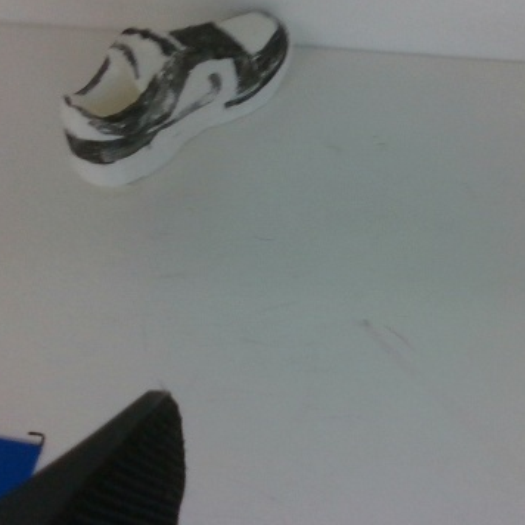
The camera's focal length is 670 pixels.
Which direction along each gripper axis, and how far, to get the fingertips on the shoe located at (188, 77)? Roughly is fine.
left by 11 cm, up by 3 cm, forward by 32 cm

